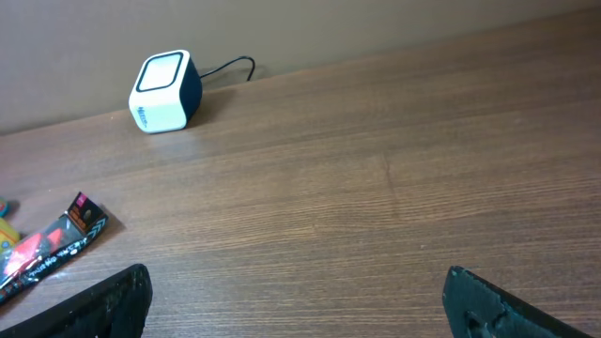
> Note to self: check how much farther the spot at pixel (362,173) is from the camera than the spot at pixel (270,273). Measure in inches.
Approx. 2.7 in.
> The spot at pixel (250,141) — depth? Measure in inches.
Approx. 16.2 in.
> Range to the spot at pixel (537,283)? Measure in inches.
Approx. 7.8 in.
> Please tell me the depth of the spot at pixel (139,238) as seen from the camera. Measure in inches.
Approx. 12.3 in.
